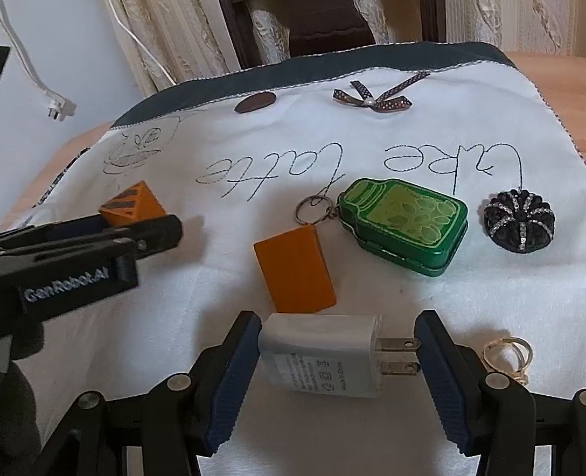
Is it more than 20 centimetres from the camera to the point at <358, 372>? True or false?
False
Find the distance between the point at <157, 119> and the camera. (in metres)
0.433 metres
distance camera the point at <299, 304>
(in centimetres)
16.0 centimetres
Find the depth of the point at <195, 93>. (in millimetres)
444 millimetres
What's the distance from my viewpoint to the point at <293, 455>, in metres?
0.116 metres
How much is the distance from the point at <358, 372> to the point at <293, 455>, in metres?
0.050 metres
